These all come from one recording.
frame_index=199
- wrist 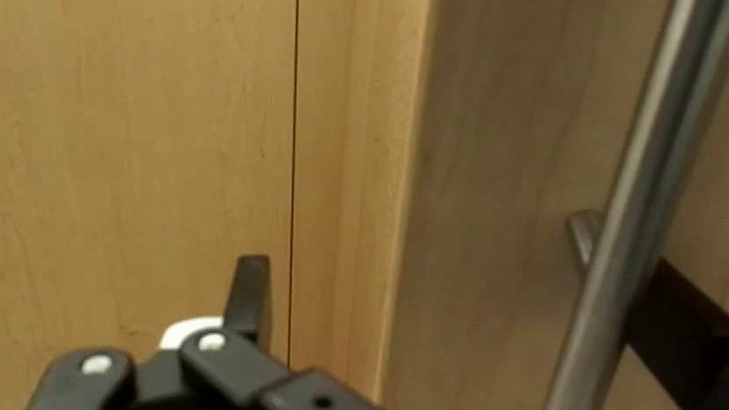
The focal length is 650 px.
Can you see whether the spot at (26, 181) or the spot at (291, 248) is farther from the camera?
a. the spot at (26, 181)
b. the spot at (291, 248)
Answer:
b.
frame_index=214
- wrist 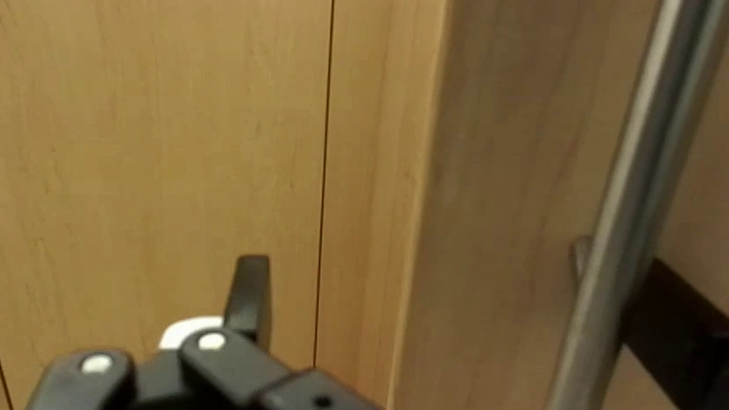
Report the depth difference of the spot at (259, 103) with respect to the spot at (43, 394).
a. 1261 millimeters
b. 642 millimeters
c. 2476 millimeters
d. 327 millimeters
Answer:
b.
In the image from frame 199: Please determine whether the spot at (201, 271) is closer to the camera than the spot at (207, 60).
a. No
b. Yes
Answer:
a.
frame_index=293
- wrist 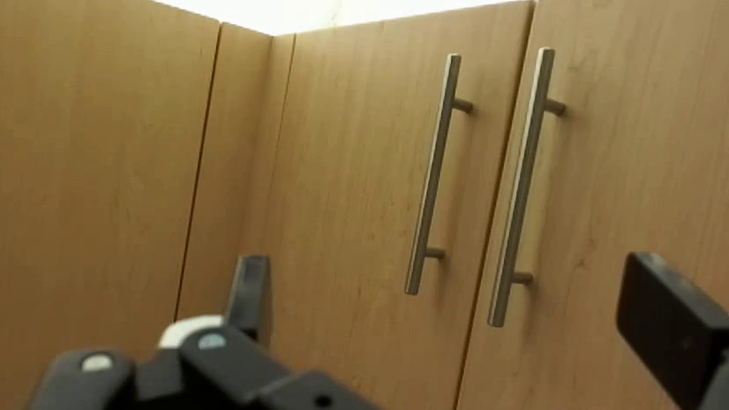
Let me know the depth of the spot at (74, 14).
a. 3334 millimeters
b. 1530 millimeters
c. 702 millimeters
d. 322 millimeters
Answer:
c.
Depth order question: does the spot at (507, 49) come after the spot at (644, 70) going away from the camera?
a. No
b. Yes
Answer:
b.
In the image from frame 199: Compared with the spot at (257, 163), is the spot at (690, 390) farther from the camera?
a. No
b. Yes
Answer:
a.
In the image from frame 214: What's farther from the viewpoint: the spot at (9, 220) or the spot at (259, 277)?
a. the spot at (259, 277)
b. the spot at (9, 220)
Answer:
b.
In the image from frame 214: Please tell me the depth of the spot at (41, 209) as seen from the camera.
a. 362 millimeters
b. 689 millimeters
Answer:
b.
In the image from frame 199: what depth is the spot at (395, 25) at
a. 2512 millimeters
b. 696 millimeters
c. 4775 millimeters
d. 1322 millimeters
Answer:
b.
